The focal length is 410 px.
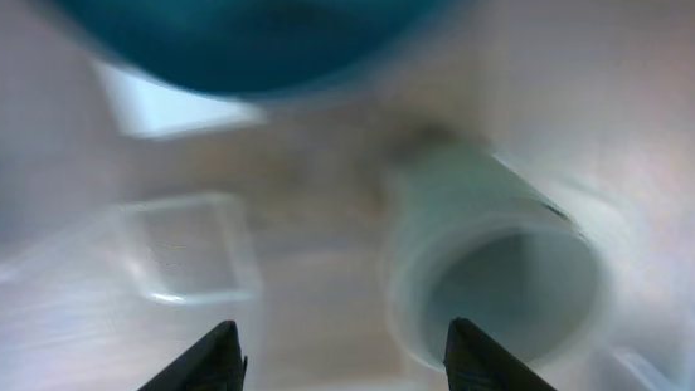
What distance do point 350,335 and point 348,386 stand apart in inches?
2.00

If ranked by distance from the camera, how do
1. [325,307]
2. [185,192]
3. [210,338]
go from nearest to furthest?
1. [210,338]
2. [185,192]
3. [325,307]

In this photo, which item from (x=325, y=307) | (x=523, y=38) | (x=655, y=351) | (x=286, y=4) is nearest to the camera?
(x=286, y=4)

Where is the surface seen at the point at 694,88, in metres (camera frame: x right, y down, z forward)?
(0.203, -0.063, 0.236)

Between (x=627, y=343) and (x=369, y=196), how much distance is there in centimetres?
23.5

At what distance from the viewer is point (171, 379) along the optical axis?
0.066 metres

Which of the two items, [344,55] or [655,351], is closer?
[344,55]

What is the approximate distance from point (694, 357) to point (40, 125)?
486 mm

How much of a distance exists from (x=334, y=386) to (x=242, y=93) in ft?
0.806

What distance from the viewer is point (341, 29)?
0.179 metres

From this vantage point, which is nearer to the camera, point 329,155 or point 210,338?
point 210,338

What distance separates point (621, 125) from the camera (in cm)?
24.4

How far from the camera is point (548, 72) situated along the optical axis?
23.1 cm

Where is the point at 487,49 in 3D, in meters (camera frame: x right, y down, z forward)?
(0.078, -0.081, 0.226)

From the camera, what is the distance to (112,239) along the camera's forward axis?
265 mm

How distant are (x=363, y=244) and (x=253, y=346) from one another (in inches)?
4.56

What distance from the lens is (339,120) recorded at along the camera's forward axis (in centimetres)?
23.9

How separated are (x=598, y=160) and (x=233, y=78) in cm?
22.1

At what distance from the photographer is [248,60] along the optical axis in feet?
0.582

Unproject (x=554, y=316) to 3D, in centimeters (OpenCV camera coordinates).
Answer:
(8.0, 4.7, 15.7)

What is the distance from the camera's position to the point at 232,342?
87mm

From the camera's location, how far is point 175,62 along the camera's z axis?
6.85 inches

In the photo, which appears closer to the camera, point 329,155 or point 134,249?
point 329,155
